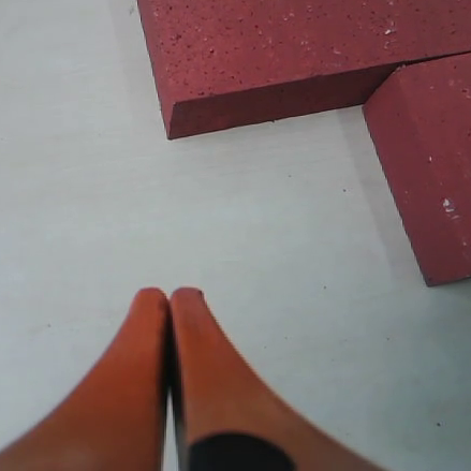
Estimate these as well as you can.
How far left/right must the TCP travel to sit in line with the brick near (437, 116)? right: 150 millimetres
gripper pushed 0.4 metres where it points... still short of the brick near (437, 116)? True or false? false
